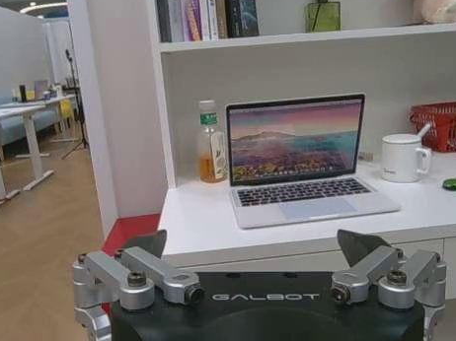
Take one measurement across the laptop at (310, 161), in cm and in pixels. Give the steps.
Physical size ≈ 24.8 cm
Edge pixels: (304, 99), (317, 220)
Apparent size = √((317 − 304)² + (220 − 99)²) = 122 px
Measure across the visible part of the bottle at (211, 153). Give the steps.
Physical size ≈ 20.3 cm
Edge pixels: (208, 100), (214, 183)
Apparent size = √((214 − 208)² + (183 − 100)²) = 83 px
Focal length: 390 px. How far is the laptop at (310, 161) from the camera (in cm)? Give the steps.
Distance from the camera = focal length × physical size / apparent size = 390 × 24.8 / 122 = 79.3 cm
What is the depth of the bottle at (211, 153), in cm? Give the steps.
Distance from the camera = focal length × physical size / apparent size = 390 × 20.3 / 83 = 95.4 cm
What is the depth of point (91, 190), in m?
3.057
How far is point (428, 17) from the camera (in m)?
0.980
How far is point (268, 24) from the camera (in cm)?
110.5
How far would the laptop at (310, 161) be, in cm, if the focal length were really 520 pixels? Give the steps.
Distance from the camera = focal length × physical size / apparent size = 520 × 24.8 / 122 = 105.7 cm
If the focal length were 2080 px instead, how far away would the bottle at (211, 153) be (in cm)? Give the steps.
Distance from the camera = focal length × physical size / apparent size = 2080 × 20.3 / 83 = 508.7 cm
